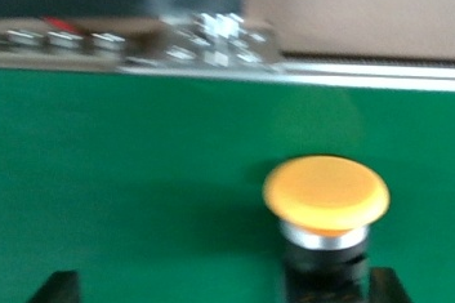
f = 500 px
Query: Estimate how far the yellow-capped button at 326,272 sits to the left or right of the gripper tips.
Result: Right by 1.4 inches.
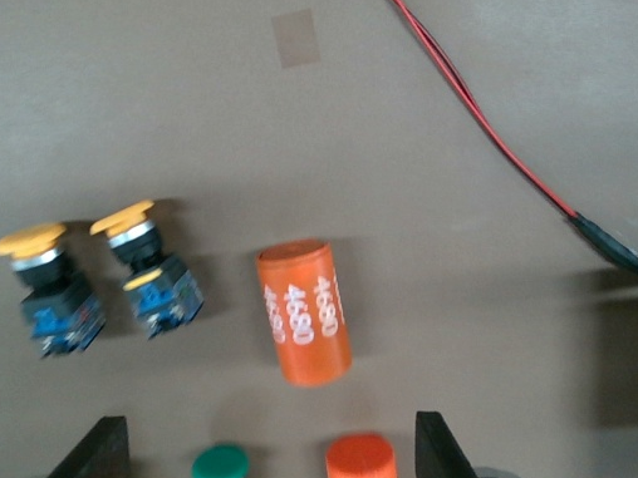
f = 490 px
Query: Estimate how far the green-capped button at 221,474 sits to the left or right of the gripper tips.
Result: Left by 1.8 inches.
